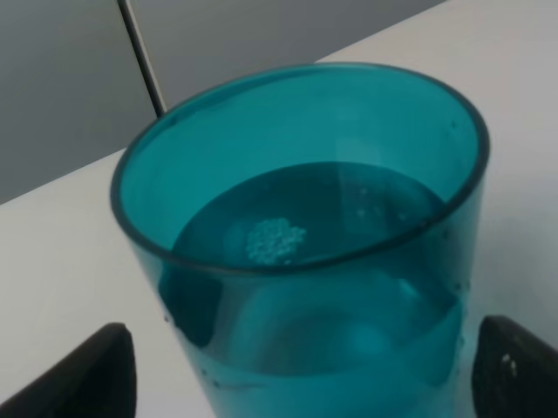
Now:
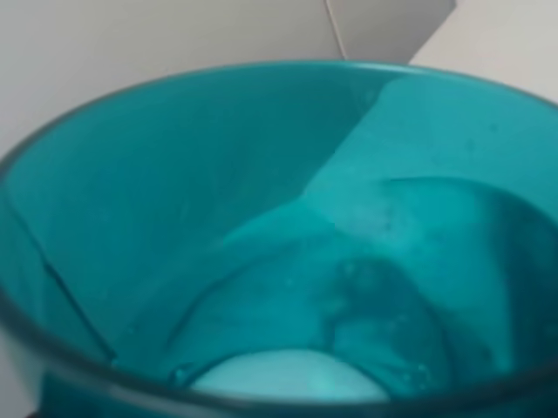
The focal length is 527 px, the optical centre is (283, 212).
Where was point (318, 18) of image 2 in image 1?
out of view
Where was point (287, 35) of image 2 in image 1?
out of view
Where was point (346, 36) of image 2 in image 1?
out of view
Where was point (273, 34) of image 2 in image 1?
out of view
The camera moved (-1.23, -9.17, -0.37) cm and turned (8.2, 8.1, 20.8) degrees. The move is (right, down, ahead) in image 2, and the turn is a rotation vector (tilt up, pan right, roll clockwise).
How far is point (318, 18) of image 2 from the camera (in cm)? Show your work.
Same point in image 1: out of view, so can't triangulate
Depth by eye ≈ 58.9 cm
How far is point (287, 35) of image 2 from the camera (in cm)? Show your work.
Same point in image 1: out of view, so can't triangulate
Depth by eye ≈ 56.6 cm
